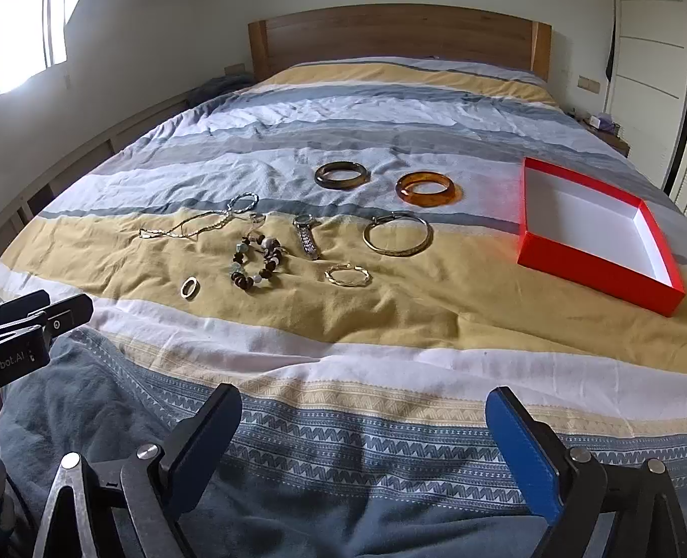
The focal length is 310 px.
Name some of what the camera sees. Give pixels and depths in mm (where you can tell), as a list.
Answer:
- chain (181, 230)
- bed (408, 320): 230 mm
- box (604, 265): 209 mm

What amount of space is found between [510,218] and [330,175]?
0.841 ft

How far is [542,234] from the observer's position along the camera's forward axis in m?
0.296

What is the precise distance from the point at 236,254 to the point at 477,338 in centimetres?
23.2

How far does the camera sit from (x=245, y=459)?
0.510ft

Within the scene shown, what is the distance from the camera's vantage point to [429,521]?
12.4 centimetres

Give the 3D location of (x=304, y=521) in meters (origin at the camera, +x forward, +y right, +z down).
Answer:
(0.131, -0.024, 0.132)

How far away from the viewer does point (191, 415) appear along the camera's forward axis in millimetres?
175

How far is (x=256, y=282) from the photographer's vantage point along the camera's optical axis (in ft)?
0.864

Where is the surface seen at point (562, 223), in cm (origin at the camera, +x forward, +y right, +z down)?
(30.8, 26.6, -7.3)

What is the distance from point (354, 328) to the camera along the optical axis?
0.765 feet

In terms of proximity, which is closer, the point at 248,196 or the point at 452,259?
the point at 452,259

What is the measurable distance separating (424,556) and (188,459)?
0.135 meters

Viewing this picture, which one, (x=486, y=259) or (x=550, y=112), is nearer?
(x=486, y=259)

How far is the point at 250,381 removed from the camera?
0.193m

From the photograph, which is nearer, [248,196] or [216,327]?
[216,327]

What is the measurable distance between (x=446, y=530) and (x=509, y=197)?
374 mm

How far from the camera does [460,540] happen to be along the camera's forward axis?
0.113m
